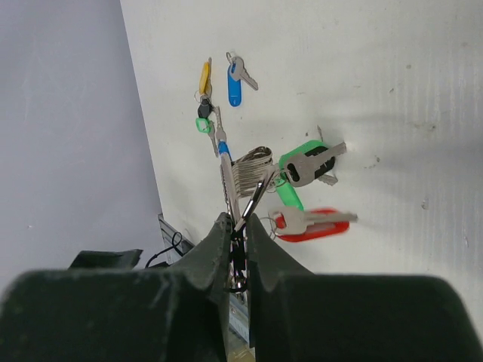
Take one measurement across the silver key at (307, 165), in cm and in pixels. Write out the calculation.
Physical size ~ 5.3 cm
Edges: (287, 176), (345, 147)
Apparent size = sqrt((345 - 287)**2 + (176 - 147)**2) = 65 px
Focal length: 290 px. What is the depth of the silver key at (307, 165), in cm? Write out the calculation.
Depth = focal length * physical size / apparent size = 290 * 5.3 / 65 = 23.6 cm
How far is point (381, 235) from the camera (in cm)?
22.1
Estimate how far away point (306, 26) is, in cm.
23.5
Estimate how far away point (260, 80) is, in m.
0.303
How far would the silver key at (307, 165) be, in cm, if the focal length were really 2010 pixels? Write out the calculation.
Depth = focal length * physical size / apparent size = 2010 * 5.3 / 65 = 163.9 cm
